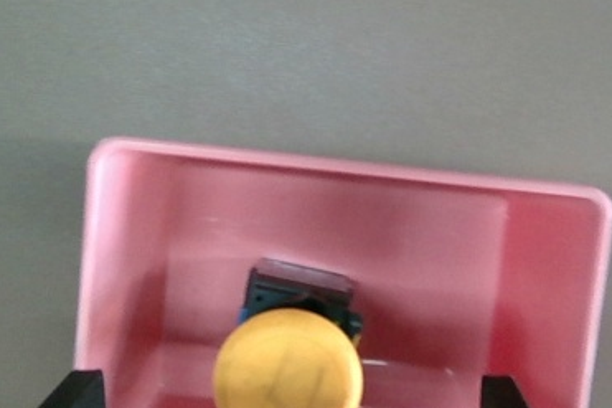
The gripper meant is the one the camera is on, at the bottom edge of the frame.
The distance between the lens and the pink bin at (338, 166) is 177 mm.
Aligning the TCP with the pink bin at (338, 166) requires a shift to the right.
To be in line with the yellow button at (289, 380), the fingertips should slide 2 mm left.
